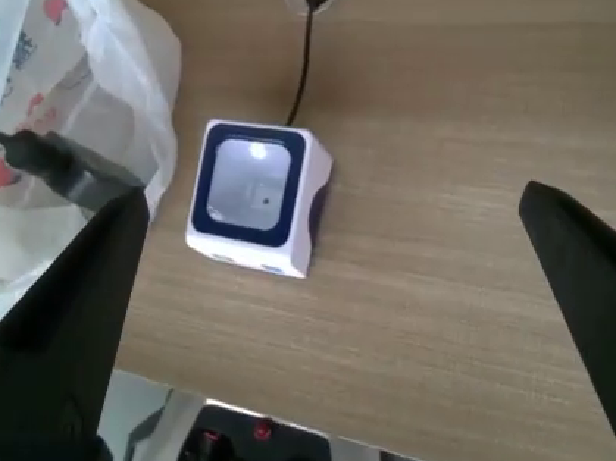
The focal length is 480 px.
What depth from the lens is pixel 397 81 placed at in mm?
417

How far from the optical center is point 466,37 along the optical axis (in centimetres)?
40.8

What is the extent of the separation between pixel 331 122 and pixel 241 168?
0.339 feet

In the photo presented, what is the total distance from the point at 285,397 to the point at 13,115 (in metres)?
0.396

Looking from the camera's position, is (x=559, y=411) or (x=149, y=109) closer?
(x=559, y=411)

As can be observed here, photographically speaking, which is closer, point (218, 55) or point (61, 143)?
point (61, 143)

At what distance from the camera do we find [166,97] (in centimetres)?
45.2

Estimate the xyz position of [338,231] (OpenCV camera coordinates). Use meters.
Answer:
(0.026, 0.001, 0.404)

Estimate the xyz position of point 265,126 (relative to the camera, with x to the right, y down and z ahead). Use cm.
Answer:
(-3.3, -7.9, 36.5)

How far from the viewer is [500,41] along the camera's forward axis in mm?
400

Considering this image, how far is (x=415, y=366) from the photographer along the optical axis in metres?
0.369

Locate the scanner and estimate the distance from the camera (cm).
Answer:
(256, 200), 36.4 cm

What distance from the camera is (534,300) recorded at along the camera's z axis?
35.5 centimetres

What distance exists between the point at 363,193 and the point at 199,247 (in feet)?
0.473

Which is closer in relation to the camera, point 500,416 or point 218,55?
point 500,416

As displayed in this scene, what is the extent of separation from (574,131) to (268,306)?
0.917ft

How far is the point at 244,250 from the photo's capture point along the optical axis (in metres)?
0.362

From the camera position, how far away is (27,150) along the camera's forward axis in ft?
1.117
